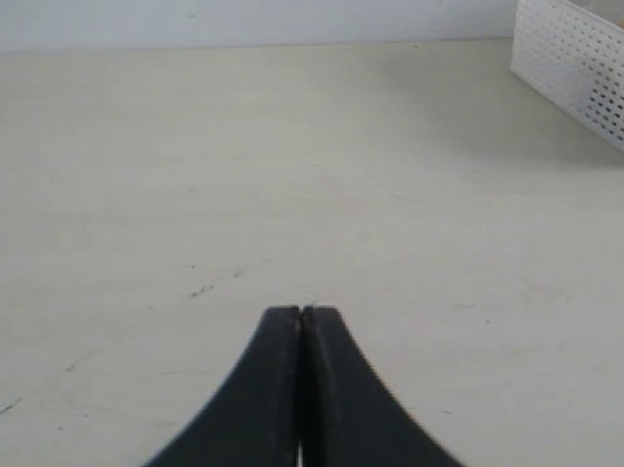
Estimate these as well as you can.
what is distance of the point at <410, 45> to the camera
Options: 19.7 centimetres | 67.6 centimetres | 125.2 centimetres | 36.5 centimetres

67.6 centimetres

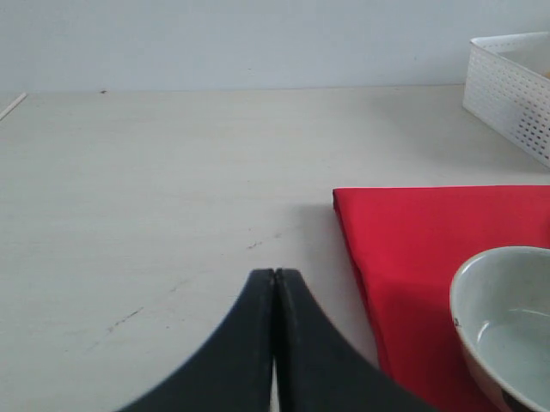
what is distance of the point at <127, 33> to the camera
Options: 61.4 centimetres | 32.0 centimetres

61.4 centimetres

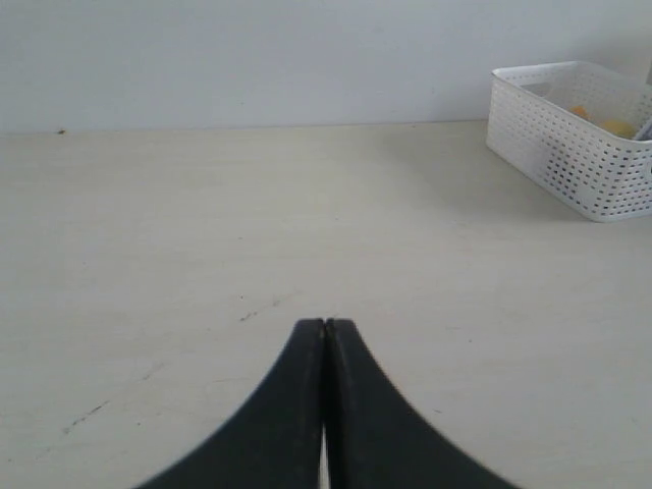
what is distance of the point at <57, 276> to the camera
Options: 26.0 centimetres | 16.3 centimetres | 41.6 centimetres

41.6 centimetres

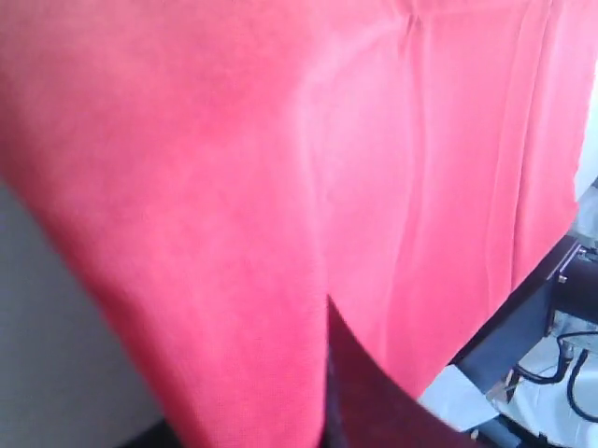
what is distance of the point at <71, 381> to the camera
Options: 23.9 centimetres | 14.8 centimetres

14.8 centimetres

